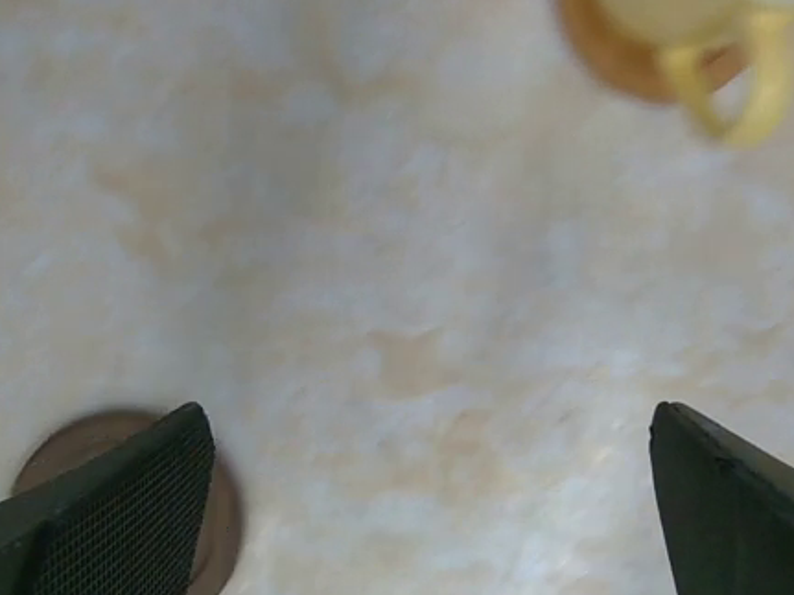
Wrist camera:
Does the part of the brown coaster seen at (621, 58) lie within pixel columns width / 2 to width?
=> Yes.
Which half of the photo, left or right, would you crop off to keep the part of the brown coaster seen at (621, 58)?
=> Left.
